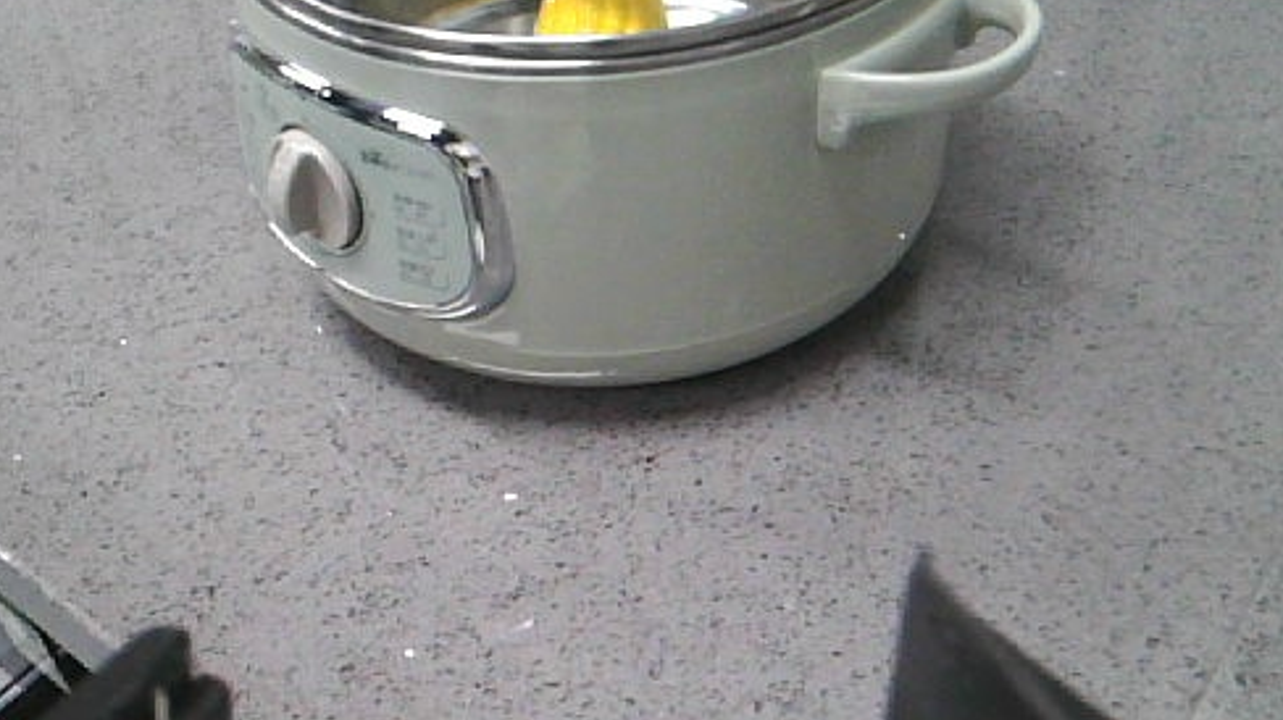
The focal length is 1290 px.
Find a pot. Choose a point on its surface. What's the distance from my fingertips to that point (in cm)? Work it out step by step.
Where the fingertips would meet: at (558, 710), depth ~ 11.7 cm
Pot: at (682, 98), depth ~ 34.4 cm
Ahead = object depth - fingertip depth = 34.4 - 11.7 = 22.7 cm
Right of the fingertips ~ 3.9 cm
Down from the fingertips ~ -10.0 cm
Total distance = sqrt(ahead**2 + right**2 + down**2) = sqrt(22.7**2 + 3.9**2 + (-10.0)**2) = 25.1 cm
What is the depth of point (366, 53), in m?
0.358
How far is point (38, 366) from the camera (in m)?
0.475
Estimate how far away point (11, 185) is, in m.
0.563
